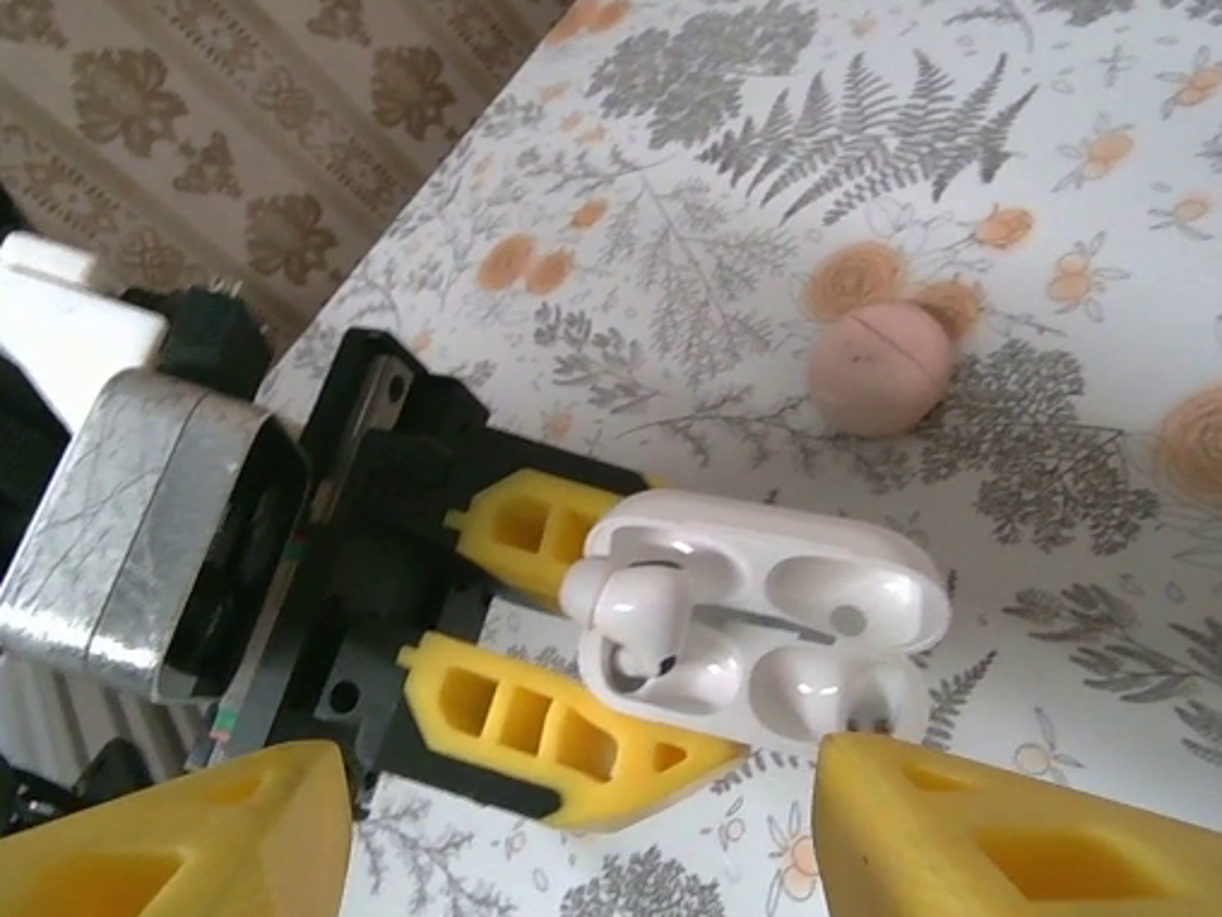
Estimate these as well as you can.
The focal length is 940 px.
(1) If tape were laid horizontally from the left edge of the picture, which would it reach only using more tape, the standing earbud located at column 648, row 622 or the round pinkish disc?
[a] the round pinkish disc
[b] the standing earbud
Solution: [a]
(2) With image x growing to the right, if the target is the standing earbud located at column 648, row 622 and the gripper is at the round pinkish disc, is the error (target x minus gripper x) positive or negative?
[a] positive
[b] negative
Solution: [b]
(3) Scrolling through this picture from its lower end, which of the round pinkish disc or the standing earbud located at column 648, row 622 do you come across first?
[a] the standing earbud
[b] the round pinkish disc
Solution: [a]
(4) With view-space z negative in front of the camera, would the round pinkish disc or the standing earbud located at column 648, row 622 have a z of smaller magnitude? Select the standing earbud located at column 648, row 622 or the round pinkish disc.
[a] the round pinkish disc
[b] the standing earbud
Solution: [b]
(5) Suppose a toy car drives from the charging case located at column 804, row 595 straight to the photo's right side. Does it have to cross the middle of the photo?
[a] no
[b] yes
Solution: [a]
